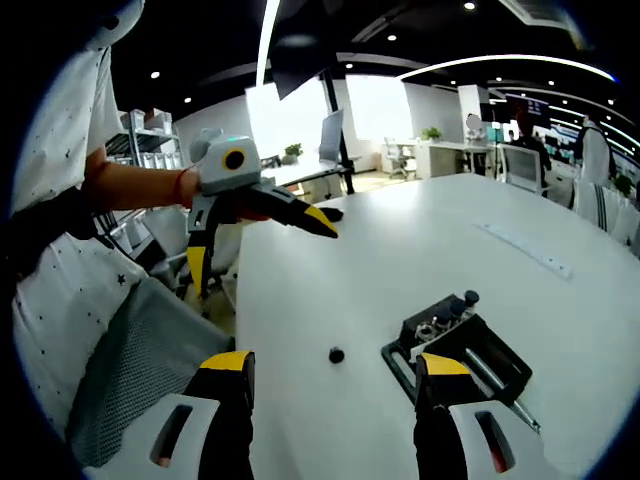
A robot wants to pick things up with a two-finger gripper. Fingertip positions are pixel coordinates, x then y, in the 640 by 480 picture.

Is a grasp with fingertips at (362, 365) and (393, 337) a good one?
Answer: No

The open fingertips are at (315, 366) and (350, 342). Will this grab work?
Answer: Yes

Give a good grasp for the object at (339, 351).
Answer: [[320, 361], [352, 352]]

